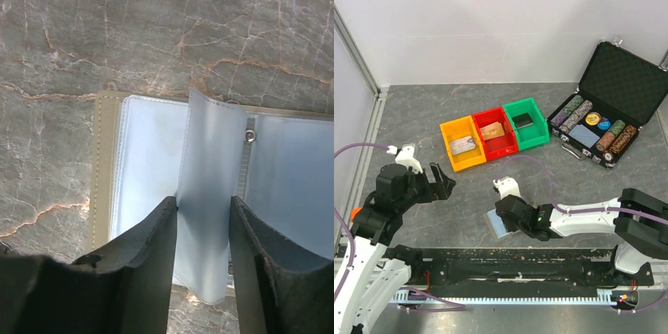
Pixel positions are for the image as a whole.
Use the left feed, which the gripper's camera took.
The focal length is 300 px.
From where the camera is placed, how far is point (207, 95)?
0.154 meters

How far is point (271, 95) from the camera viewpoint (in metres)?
0.149

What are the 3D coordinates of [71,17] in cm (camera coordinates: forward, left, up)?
(16.2, 4.8, 7.8)

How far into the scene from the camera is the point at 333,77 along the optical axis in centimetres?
14.2

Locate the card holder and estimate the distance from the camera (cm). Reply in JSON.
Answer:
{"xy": [323, 174], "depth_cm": 13.7}

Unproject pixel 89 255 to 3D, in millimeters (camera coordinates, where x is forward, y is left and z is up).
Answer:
(81, 20, -23)

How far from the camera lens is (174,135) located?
15.7 cm

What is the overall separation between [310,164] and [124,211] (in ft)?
0.332

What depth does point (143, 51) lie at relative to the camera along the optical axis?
15.8cm

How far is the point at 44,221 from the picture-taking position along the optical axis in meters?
0.180

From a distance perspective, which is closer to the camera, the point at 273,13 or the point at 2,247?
the point at 273,13

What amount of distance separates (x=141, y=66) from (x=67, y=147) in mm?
60

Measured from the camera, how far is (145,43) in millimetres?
157

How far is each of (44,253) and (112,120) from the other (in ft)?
0.287

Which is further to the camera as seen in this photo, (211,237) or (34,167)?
(34,167)

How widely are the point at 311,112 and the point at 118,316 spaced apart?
0.436 feet

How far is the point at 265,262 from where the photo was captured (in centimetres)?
6.7

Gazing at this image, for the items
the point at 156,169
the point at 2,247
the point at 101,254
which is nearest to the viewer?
the point at 101,254
